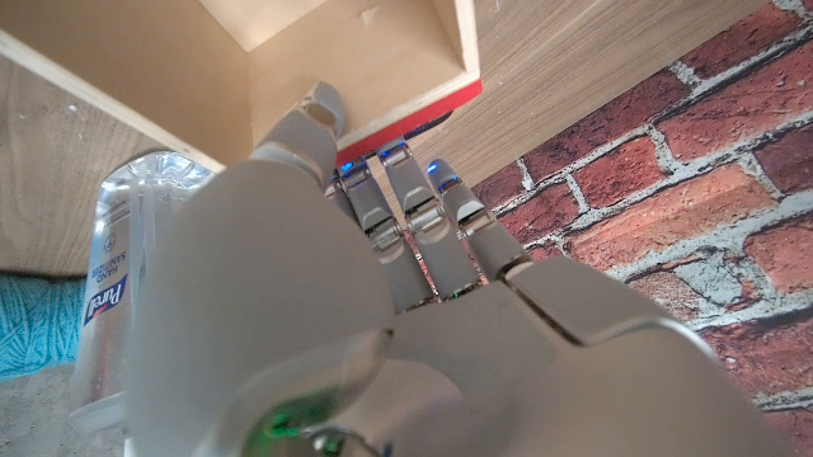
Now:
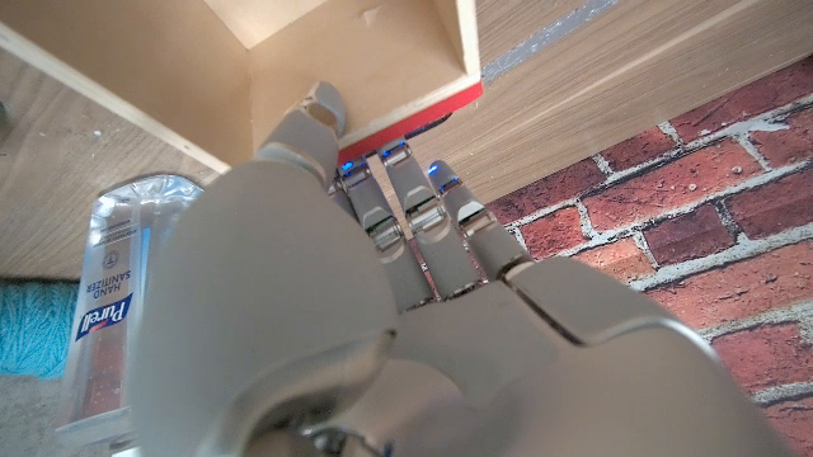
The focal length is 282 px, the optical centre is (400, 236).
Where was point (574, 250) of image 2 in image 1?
[649, 191]
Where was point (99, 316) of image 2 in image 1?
[101, 300]
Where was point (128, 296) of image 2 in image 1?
[124, 277]
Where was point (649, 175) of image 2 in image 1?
[761, 73]
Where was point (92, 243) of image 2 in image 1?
[96, 229]
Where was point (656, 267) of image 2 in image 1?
[778, 197]
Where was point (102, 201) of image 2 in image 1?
[104, 186]
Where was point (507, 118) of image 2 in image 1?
[542, 21]
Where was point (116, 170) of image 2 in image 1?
[109, 152]
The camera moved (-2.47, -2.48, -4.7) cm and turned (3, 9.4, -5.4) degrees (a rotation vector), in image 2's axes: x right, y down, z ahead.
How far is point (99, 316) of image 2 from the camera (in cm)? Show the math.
In image 1: (101, 300)
Lens distortion: small
With the camera's turn undone = (101, 300) rotated by (-3, -9.4, 5.4) degrees = (-32, 294)
Parallax in x = -32 - 99 = -131 px
Pixels from centre = -32 - 400 = -432 px
Depth = (focal length * move right - pixels from centre * move ahead) / parallax = (282 * (-2.47) - (-432) * (-4.7)) / (-131) = (-696.54 - 2030.4) / (-131) = -2726.94 / (-131) = 20.8 cm
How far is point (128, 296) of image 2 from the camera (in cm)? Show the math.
In image 1: (124, 277)
Lens distortion: small
With the camera's turn undone = (124, 277) rotated by (-3, -9.4, 5.4) degrees = (8, 268)
Parallax in x = 8 - 128 = -120 px
Pixels from centre = 8 - 400 = -392 px
Depth = (focal length * move right - pixels from centre * move ahead) / parallax = (282 * (-2.47) - (-392) * (-4.7)) / (-120) = (-696.54 - 1842.4) / (-120) = -2538.94 / (-120) = 21.2 cm
